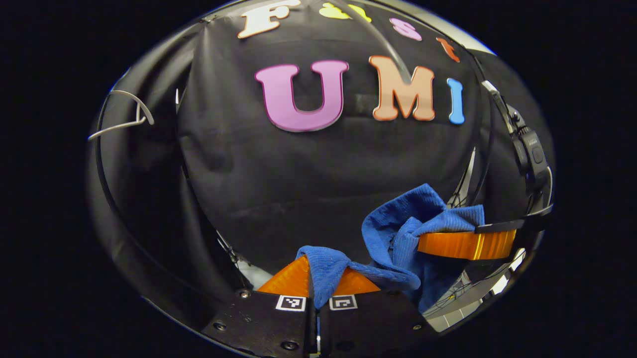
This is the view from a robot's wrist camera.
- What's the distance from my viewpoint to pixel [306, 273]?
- 10.1 cm
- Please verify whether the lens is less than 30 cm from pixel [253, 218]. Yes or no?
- no
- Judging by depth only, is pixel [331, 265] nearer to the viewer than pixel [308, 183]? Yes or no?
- yes
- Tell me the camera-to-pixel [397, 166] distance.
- 56.0 cm
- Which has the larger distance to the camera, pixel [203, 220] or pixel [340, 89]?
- pixel [203, 220]
